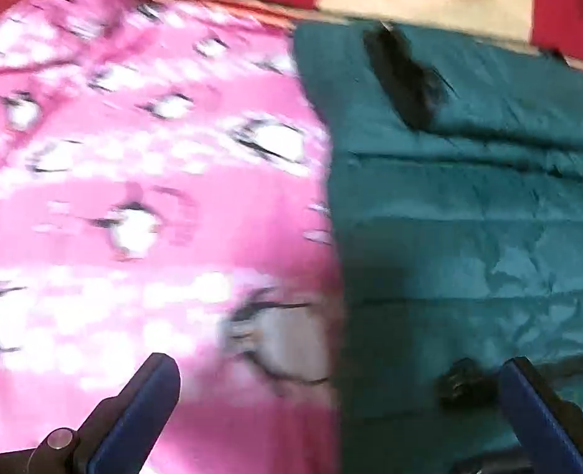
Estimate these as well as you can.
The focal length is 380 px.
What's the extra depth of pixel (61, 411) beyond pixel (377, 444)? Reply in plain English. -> 30 millimetres more distance.
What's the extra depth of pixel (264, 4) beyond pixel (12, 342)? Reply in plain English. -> 214 millimetres more distance.
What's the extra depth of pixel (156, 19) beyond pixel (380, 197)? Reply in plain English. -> 208 millimetres more distance.
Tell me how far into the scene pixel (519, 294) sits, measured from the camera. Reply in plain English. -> That's 175 millimetres.
